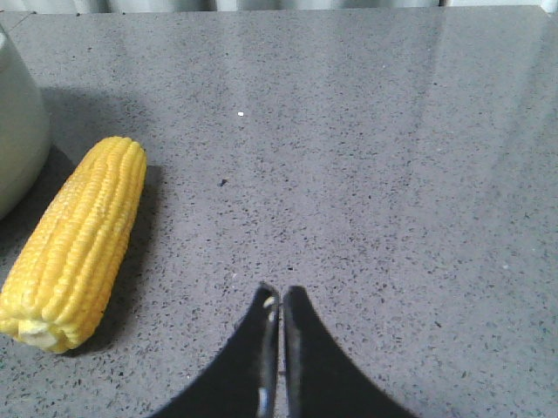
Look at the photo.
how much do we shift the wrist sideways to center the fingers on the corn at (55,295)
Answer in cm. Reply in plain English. I need to move sideways to line up with the corn at (55,295), and the move is 11.1 cm left.
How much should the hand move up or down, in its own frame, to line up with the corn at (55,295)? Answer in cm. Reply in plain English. In the tool frame, the vertical correction needed to align with the corn at (55,295) is 4.7 cm down.
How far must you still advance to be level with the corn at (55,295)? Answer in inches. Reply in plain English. For the fingertips to be even with the corn at (55,295), the arm must advance 3.3 in.
